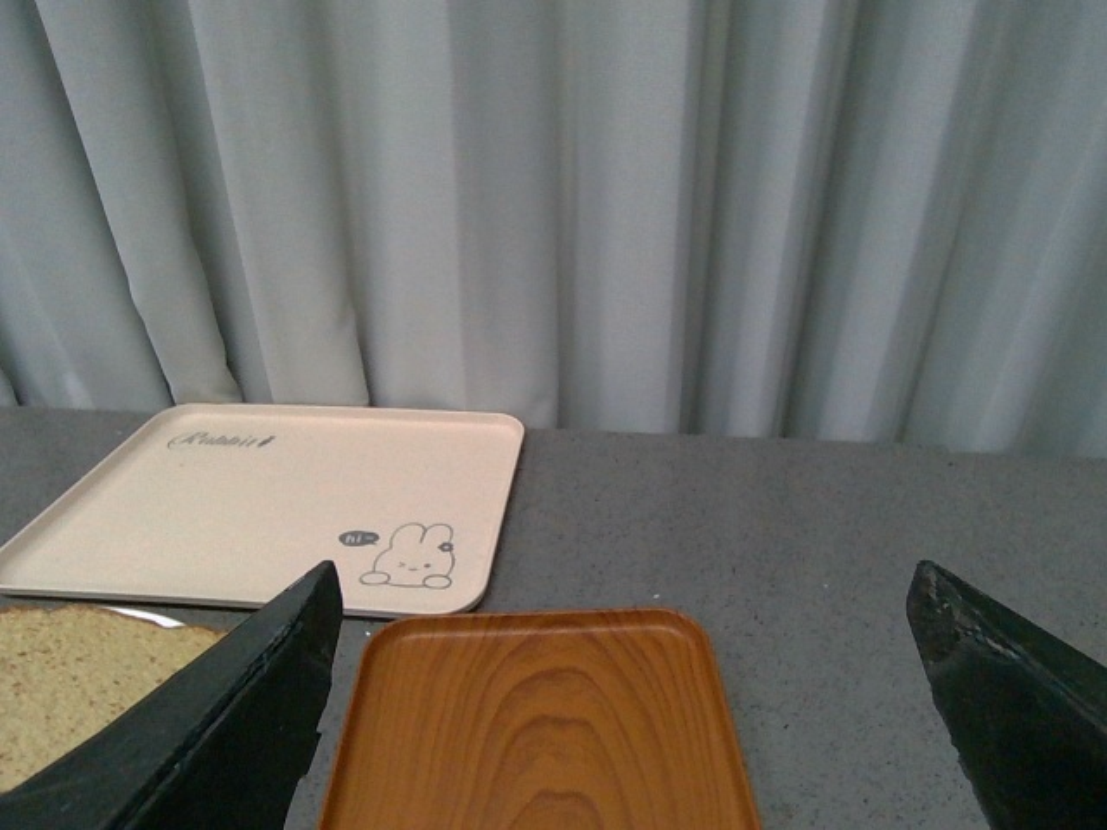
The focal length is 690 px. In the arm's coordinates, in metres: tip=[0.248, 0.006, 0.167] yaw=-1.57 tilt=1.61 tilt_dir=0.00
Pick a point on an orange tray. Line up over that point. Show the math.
Orange tray: at (563, 718)
Spot straight below the gripper: below the image
Error right in the image ≈ -0.011 m
Error up in the image ≈ 0.197 m
Image right, in the arm's axes = (cos(yaw), sin(yaw)) = (cos(-1.57), sin(-1.57)) = (0.001, -1.000)
Image up, in the arm's axes = (-sin(yaw), cos(yaw)) = (1.000, 0.001)
Move = error right × image right + error up × image up = -0.011 × (0.001, -1.000) + 0.197 × (1.000, 0.001) = (0.197, 0.011) m
Goal = tip + move = (0.248, 0.006) + (0.197, 0.011) = (0.445, 0.017) m
Distance to move = √(0.197² + 0.011²) = 0.197 m
Lined up already (within 0.02 m)? 0.197 ≥ 0.02, so no
